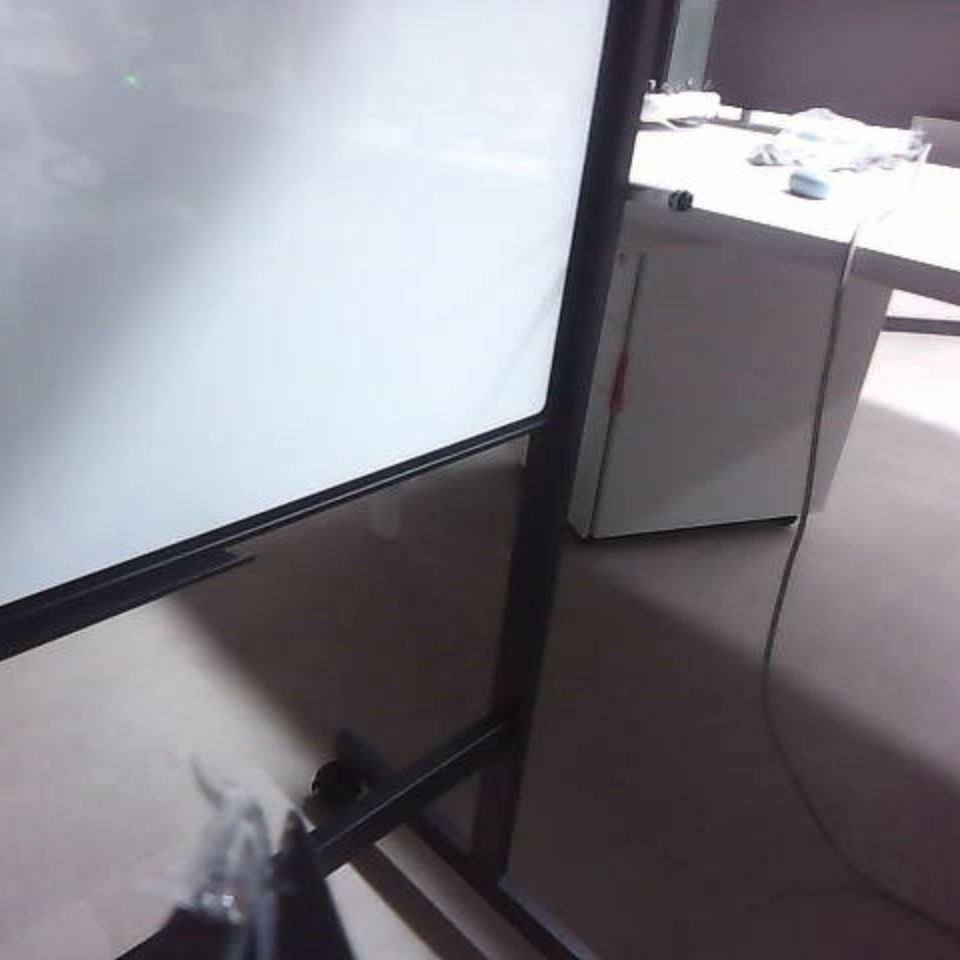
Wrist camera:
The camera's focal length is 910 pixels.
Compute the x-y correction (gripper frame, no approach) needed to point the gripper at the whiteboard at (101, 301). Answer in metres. To line the gripper up with the whiteboard at (101, 301) in its own frame, it should move 0.12m left and 0.06m down.
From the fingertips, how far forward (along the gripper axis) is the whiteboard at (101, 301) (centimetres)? The fingertips would draw level with the whiteboard at (101, 301) after a forward move of 37cm.
